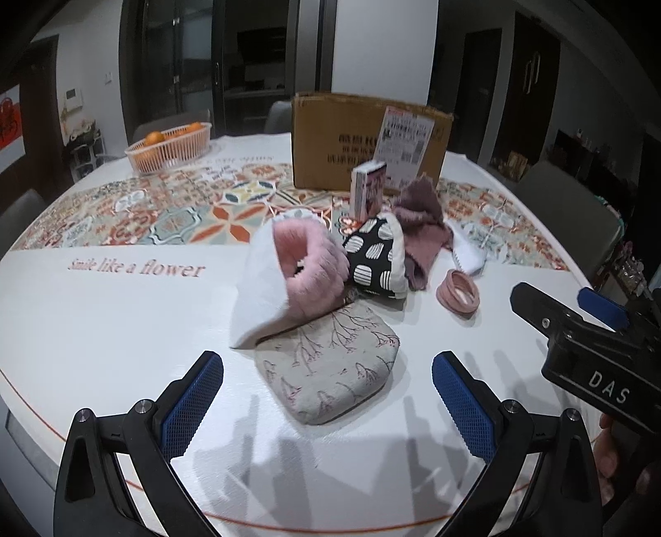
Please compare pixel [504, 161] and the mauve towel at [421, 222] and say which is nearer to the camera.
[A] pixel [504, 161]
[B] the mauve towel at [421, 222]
[B] the mauve towel at [421, 222]

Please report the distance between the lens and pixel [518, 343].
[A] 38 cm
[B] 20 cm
[B] 20 cm

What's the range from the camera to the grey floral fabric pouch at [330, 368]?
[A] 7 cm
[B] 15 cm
[B] 15 cm

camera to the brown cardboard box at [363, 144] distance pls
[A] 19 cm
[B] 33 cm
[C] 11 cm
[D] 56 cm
[B] 33 cm

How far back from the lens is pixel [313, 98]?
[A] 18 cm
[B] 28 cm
[B] 28 cm

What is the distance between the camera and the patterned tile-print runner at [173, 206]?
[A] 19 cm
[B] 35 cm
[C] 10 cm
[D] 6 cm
[B] 35 cm

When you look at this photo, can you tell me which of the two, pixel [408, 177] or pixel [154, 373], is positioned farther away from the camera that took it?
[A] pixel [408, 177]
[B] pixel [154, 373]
[A] pixel [408, 177]

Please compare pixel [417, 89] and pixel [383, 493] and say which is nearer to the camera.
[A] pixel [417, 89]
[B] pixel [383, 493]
[B] pixel [383, 493]

